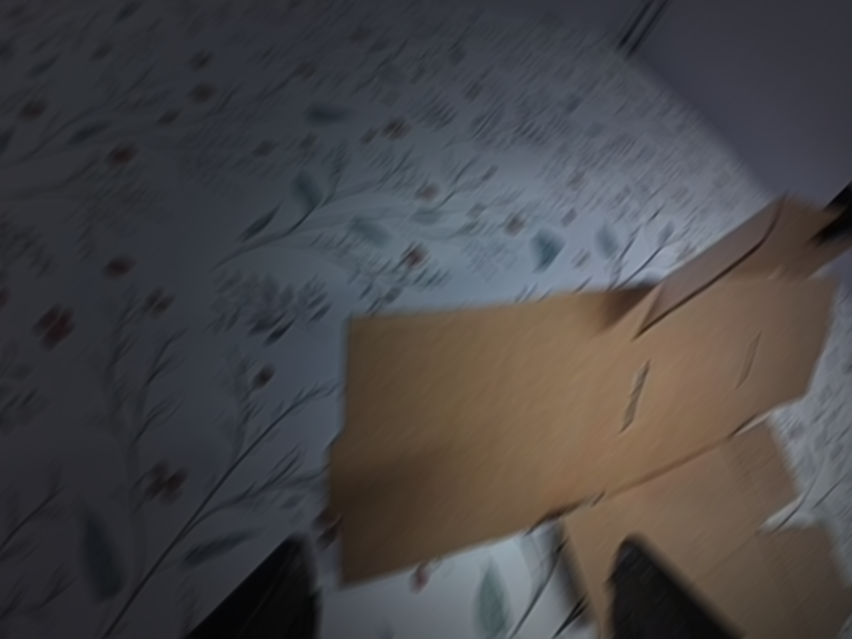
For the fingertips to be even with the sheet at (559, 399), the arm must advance 8.2 cm.
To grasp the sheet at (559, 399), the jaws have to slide right.
